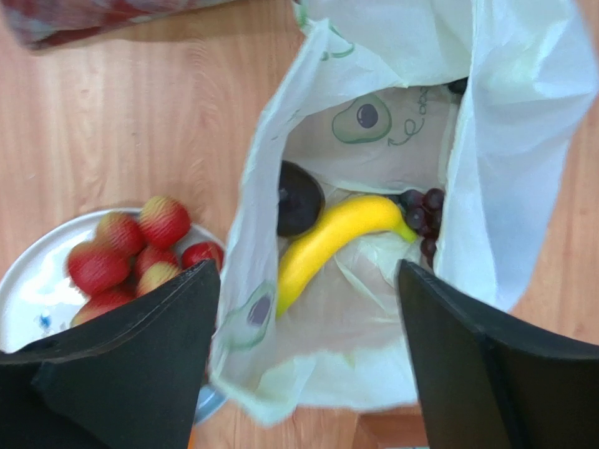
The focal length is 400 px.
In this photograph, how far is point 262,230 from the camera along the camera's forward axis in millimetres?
245

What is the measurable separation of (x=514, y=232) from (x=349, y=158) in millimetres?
158

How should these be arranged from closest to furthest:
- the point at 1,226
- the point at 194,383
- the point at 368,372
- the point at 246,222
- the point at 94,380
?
the point at 94,380, the point at 194,383, the point at 246,222, the point at 368,372, the point at 1,226

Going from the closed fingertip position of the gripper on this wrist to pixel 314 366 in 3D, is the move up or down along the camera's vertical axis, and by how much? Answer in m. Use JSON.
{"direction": "down", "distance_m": 0.077}

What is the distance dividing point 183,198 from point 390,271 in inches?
8.34

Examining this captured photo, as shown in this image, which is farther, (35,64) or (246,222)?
(35,64)

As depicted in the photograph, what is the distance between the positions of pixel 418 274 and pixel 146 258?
0.759 ft

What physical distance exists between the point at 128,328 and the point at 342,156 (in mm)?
316

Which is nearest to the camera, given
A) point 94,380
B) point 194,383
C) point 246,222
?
point 94,380

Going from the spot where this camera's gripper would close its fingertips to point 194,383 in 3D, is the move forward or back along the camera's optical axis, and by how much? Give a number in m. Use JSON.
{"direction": "back", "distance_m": 0.032}

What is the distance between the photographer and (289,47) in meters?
0.355

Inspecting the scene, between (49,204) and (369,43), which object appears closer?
(369,43)

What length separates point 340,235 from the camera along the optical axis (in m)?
0.348

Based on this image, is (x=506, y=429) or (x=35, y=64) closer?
(x=506, y=429)

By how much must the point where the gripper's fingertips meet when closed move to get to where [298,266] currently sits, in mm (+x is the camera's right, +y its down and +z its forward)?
(-3, 19, 188)

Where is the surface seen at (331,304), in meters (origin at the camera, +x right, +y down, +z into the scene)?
(0.032, 0.078, 0.397)

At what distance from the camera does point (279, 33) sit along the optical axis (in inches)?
13.83

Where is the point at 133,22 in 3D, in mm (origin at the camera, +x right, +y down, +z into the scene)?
(-129, -158, 315)

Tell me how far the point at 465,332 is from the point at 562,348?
0.74 inches

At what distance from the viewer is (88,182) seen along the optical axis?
329mm

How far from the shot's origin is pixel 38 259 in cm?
31.8

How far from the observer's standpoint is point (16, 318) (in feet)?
1.047

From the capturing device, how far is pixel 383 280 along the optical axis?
407 mm

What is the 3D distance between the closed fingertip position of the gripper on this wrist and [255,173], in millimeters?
83

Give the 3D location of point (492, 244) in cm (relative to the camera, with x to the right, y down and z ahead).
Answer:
(14.3, 1.5, 29.3)

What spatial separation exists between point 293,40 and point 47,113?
0.210 m

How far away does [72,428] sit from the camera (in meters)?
0.062
